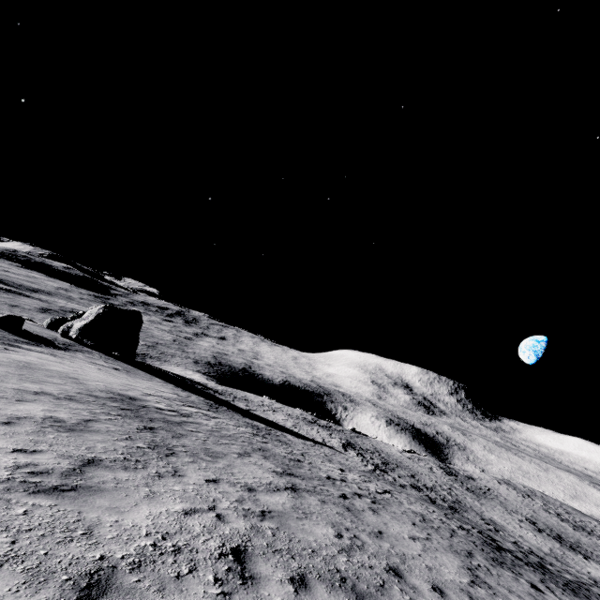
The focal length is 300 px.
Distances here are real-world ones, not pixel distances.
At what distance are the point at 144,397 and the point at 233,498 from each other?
1342 cm

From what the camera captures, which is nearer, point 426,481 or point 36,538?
point 36,538

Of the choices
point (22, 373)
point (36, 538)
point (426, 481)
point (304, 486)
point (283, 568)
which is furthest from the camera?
point (426, 481)

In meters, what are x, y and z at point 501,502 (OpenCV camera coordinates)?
(27.78, 27.91, 41.44)

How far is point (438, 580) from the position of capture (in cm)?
718

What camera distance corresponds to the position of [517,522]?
108 feet

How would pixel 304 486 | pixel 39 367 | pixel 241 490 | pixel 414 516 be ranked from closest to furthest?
pixel 241 490, pixel 304 486, pixel 414 516, pixel 39 367

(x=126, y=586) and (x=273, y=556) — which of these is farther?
(x=273, y=556)

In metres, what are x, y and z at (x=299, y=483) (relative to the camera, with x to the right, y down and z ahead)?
(-0.02, 6.90, 11.29)

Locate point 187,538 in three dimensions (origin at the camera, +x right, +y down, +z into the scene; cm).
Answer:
(-177, 377, 473)

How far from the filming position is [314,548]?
6.11 meters

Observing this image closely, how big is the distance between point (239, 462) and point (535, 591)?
10.8m

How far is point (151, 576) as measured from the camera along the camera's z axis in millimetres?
3605

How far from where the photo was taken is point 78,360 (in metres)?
23.6

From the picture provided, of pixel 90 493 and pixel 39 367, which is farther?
pixel 39 367

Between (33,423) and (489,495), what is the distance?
54821 mm

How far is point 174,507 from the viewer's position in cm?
570

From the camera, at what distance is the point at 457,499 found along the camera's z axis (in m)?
32.6

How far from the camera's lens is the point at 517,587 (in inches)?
371

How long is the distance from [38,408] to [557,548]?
4200cm

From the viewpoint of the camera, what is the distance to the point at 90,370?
20.6 m

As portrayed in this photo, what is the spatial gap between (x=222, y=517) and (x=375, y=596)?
305cm

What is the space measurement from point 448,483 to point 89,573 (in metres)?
49.2
